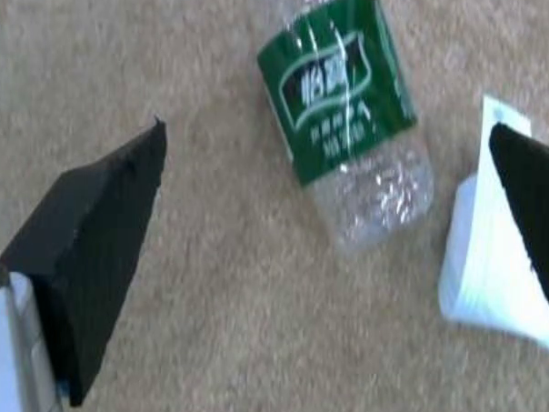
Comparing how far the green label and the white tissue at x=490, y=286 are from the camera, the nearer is the green label.
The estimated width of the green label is 6.1 cm.
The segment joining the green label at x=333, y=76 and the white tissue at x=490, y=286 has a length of 12.2 cm.
